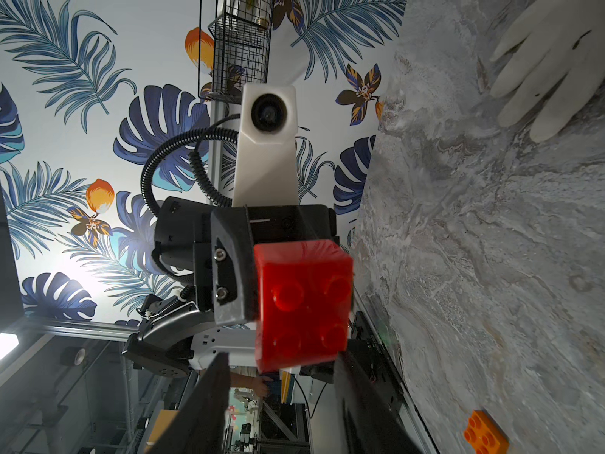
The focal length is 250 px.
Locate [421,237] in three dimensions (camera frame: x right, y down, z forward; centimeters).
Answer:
(18.2, 1.5, 40.7)

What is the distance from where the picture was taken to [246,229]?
141 millimetres

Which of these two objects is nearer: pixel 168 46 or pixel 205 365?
pixel 205 365

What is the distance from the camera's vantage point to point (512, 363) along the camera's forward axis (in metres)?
0.254

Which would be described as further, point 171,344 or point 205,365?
point 205,365

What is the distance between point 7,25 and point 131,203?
473mm

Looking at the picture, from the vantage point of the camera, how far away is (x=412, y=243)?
16.94 inches

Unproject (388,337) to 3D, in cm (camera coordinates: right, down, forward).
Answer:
(15.3, 18.5, 47.5)

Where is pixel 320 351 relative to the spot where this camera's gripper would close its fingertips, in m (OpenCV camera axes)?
(0.012, -0.007, -0.002)

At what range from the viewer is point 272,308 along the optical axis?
0.285 ft

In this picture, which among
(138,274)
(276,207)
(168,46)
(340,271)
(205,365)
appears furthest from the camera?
(138,274)

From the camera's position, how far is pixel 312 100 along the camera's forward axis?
647 mm

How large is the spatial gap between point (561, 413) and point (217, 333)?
16.60 inches

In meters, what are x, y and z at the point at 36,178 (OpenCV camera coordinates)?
(-0.777, -0.132, 0.681)

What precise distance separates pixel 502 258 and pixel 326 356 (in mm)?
265

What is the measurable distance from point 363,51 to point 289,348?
695 mm

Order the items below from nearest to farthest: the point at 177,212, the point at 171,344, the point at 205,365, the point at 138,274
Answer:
the point at 177,212 → the point at 171,344 → the point at 205,365 → the point at 138,274

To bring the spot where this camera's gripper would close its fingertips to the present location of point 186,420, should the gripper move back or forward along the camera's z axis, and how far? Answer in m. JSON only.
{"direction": "back", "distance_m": 0.033}

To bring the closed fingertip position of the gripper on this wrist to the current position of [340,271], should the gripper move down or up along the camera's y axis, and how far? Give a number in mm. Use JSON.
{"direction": "up", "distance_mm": 35}

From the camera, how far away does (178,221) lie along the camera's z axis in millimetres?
234

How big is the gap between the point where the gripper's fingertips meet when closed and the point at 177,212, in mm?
189

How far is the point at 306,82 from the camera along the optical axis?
63.3 cm

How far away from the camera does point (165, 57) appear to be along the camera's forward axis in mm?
596

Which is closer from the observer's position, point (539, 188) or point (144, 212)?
point (539, 188)

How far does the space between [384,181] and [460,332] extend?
0.323 metres

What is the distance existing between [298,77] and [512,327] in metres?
0.611

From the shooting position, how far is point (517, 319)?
0.833ft
